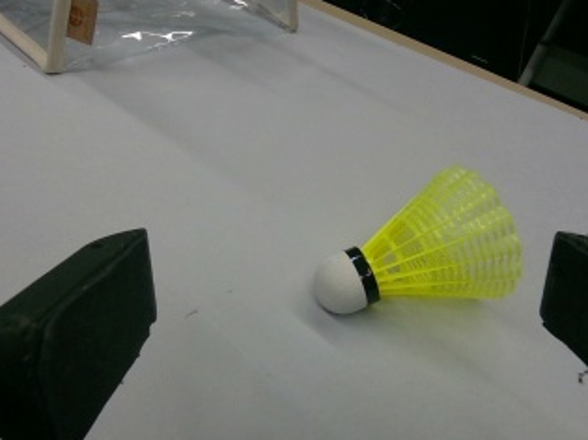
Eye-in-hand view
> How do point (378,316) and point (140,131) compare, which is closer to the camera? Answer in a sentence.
Point (378,316) is in front.
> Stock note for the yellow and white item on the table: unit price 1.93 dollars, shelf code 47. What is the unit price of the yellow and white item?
Its unit price is 1.93 dollars.
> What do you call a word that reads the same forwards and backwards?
A word that reads the same both ways is called a palindrome.
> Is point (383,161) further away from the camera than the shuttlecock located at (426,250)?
yep
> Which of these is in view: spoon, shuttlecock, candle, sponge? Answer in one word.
Shuttlecock
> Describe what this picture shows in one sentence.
A yellow shuttlecock with a white tip lies on a pale surface between two dark gripper jaws, with a light-coloured frame and some clear plastic behind it.
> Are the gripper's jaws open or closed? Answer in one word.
Open
